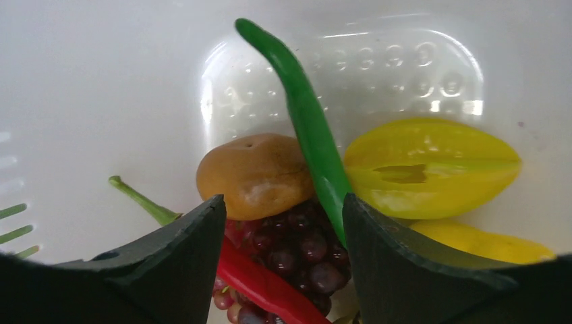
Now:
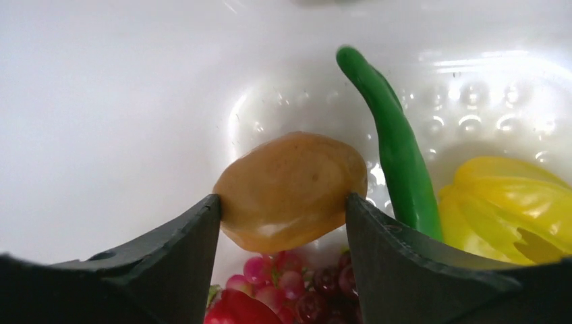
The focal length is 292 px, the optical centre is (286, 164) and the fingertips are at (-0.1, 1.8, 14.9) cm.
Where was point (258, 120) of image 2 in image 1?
[228, 83]
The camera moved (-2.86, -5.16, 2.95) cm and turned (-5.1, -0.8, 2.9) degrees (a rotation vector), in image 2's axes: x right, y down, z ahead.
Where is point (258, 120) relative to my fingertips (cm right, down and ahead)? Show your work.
In image 1: (228, 83)
Lens distortion: small
With the camera's turn undone = (228, 83) rotated by (5.1, 0.8, -2.9) degrees = (226, 58)
Disparity in y = 58 - 120 = -62 px
Pixels from centre = 58 - 164 = -106 px
Depth = (focal length · move down - pixels from centre · move ahead) / disparity = (292 · (-5.16) - (-106) · 2.95) / (-62) = (-1506.72 - (-312.7)) / (-62) = -1194.02 / (-62) = 19.3 cm
Right of the camera = (x - centre x) · depth / focal length = (258 - 286) · 19.3 / 292 = -1.9 cm
Down from the camera = (y - centre y) · depth / focal length = (120 - 164) · 19.3 / 292 = -2.9 cm
Offset = (right, down, depth) - fingertips = (-1.9, -2.9, 19.3) - (-0.1, 1.8, 14.9) = (-1.8, -4.7, 4.4) cm
Between the fingers? no
